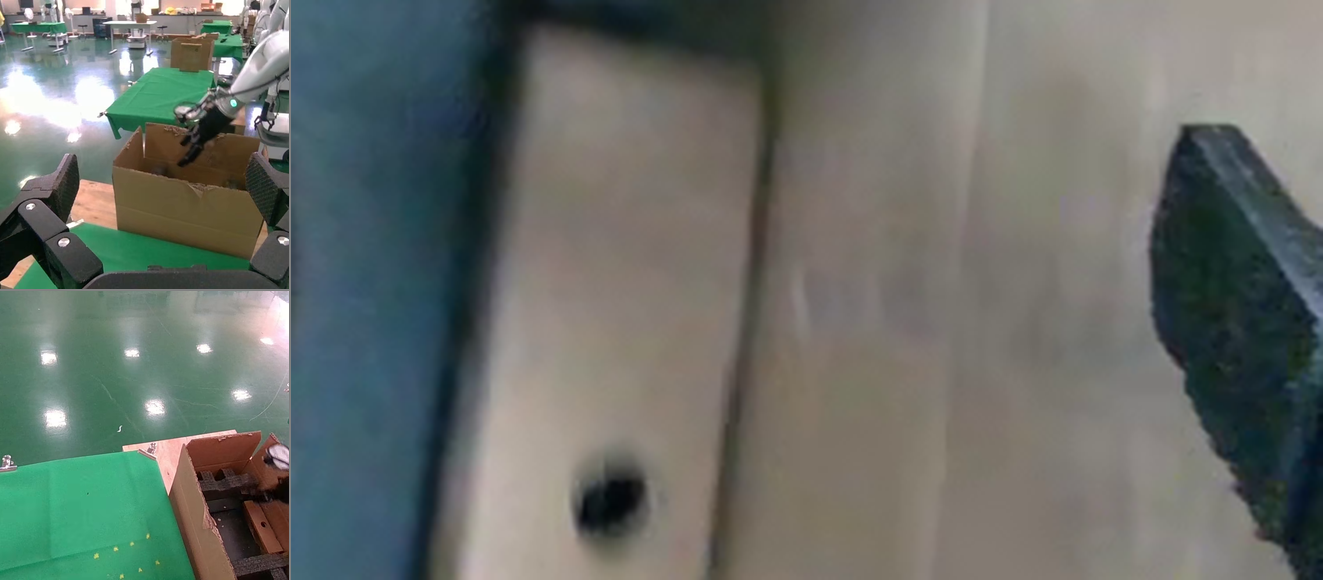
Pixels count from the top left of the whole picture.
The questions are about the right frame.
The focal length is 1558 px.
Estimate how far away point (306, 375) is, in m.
0.333
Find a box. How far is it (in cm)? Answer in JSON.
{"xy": [727, 258], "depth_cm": 34.2}
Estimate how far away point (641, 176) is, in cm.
33.7
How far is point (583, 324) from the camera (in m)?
0.335
